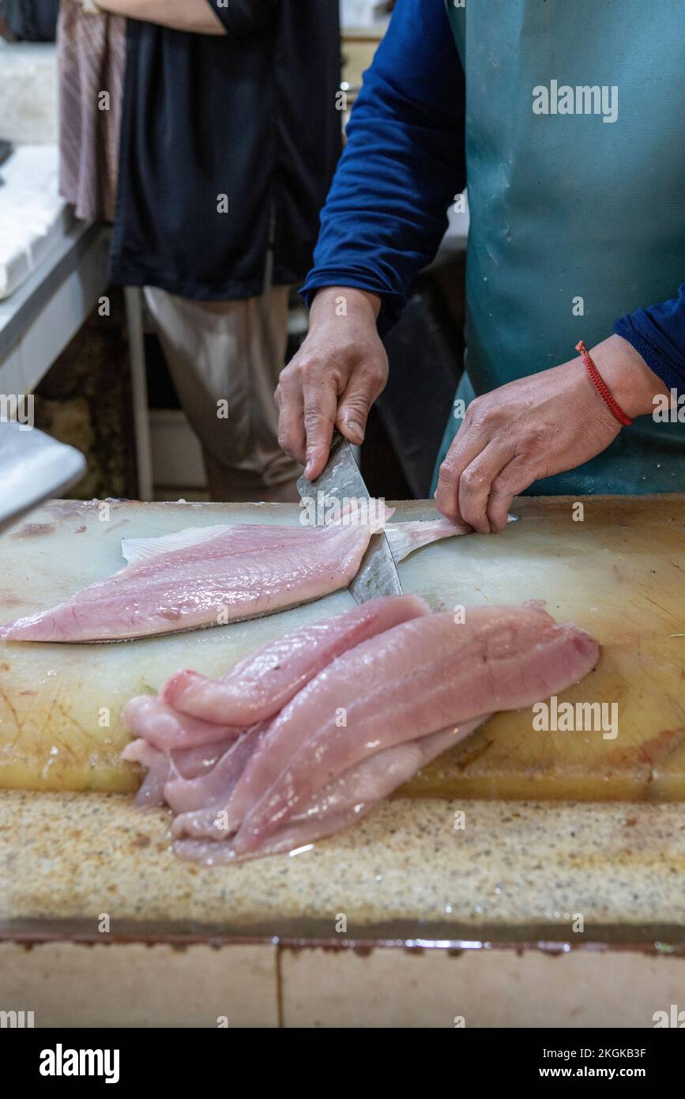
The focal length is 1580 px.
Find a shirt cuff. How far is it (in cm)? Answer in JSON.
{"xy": [357, 284], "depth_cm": 145.0}
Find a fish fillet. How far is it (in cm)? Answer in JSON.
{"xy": [380, 726], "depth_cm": 108.4}
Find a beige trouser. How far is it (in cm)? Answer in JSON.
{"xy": [231, 387], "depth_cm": 212.4}
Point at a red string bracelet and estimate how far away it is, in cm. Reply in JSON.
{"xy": [602, 386], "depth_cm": 126.6}
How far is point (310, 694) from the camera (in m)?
1.086
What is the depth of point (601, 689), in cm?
114.9
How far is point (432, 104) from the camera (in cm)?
148.7
